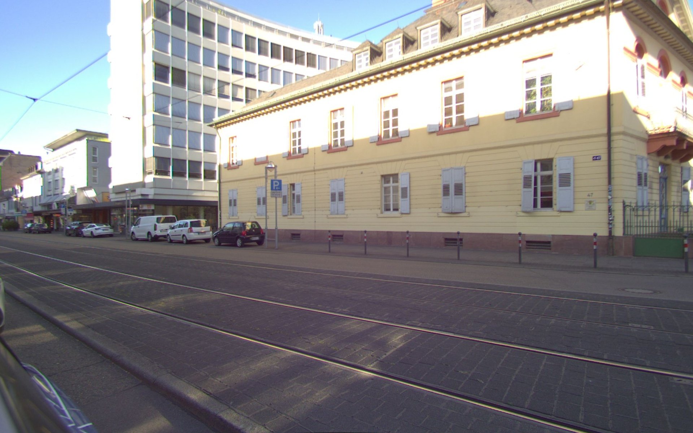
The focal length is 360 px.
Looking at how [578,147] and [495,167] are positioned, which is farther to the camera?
[495,167]

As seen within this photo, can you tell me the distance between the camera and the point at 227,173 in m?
28.2

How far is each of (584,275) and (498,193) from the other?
6584 millimetres

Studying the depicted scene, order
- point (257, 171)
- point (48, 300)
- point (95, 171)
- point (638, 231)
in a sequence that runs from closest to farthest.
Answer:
point (48, 300)
point (638, 231)
point (257, 171)
point (95, 171)

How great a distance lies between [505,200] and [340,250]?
7.63 meters

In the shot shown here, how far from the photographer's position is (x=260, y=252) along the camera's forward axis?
1814 centimetres

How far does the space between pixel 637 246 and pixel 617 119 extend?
440 centimetres

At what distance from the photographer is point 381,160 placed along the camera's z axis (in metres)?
19.0

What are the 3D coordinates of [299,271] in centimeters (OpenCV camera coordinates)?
(-118, 153, 1010)

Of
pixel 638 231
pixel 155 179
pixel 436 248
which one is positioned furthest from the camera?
pixel 155 179

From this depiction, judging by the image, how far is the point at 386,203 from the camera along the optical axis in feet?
62.9

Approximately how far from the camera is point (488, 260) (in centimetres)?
1239

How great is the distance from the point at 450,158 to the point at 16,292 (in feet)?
50.7

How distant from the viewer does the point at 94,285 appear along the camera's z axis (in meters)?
8.10

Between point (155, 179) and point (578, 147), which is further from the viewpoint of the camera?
point (155, 179)

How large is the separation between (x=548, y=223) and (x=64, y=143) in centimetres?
7059

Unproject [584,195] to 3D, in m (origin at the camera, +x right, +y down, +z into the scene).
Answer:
(9.04, -0.72, 13.37)

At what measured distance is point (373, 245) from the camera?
19.3 meters

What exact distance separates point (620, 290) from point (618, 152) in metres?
8.00

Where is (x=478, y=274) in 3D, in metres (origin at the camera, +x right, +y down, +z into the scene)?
(3.66, 1.53, 9.56)

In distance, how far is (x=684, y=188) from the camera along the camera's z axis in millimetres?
16438

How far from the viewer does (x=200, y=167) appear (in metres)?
41.0
